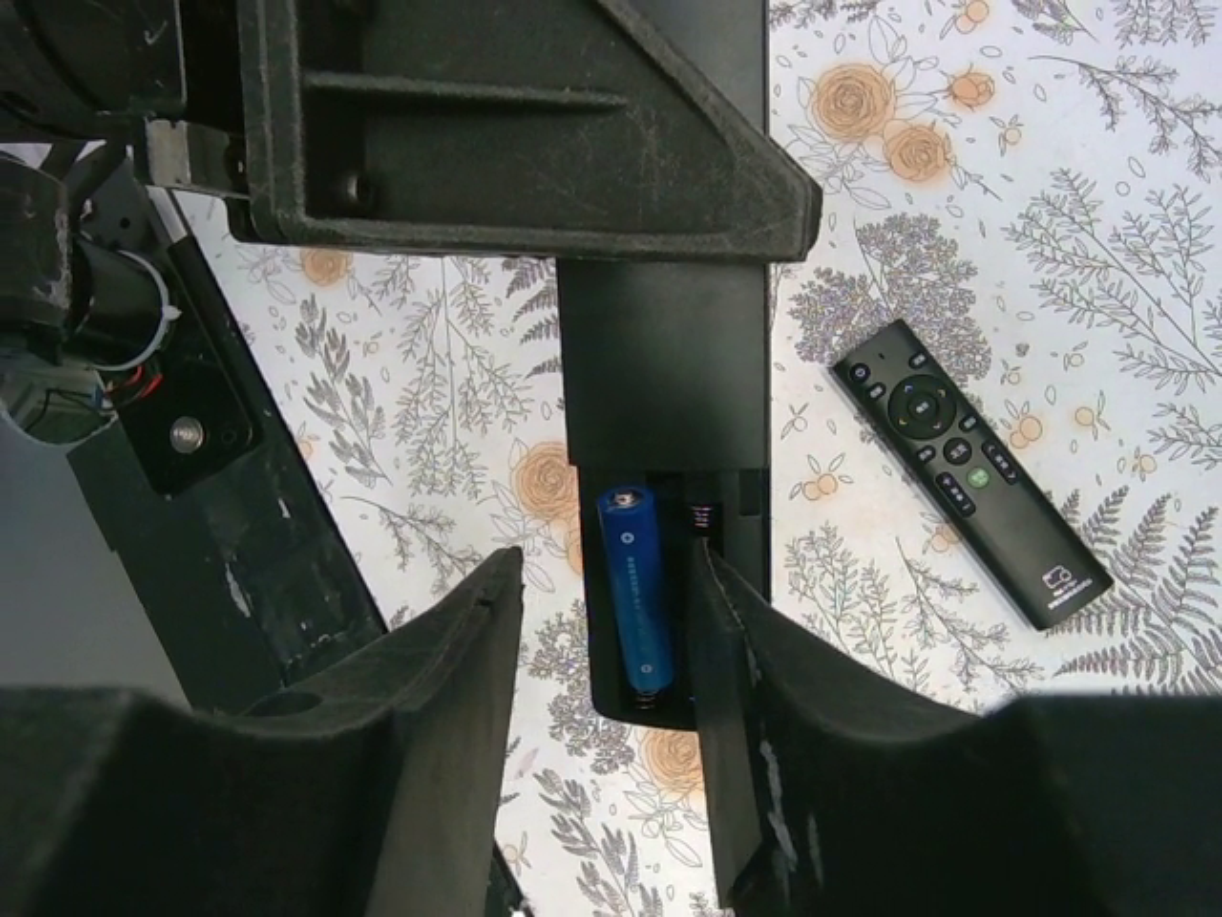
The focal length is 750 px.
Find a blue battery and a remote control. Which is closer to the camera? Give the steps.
Blue battery: pixel (625, 507), depth ~ 13.5 cm
Remote control: pixel (1037, 558), depth ~ 33.0 cm
Compare the depths: 13.5 < 33.0
Closer: blue battery
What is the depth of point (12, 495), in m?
0.432
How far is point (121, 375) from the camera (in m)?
0.414
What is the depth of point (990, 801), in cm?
3.7
